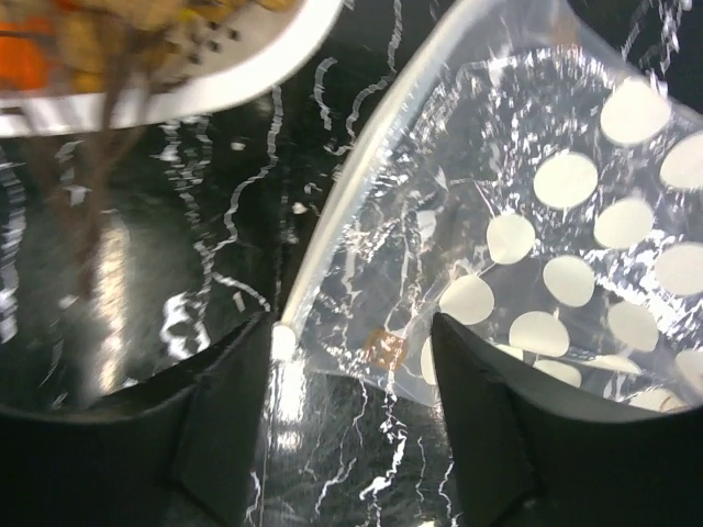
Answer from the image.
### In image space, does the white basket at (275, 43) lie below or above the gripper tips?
In the picture, the white basket at (275, 43) is above the gripper tips.

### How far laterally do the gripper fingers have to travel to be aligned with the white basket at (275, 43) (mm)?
28 mm to the left or so.

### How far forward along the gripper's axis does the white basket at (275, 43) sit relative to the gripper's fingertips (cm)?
That'd be 8.7 cm.

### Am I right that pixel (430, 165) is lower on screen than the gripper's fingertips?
No.

